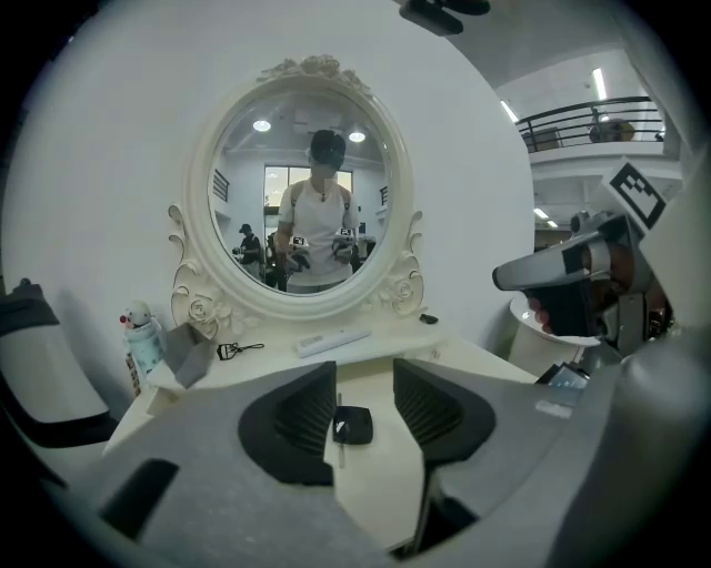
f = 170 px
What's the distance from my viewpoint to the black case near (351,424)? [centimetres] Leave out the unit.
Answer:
23.5
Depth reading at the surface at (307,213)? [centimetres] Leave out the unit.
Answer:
38.6
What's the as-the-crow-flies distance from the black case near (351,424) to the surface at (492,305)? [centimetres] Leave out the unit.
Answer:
89.2
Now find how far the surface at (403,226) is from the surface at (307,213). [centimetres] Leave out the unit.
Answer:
25.0
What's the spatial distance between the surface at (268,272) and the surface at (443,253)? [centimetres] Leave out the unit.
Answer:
51.7
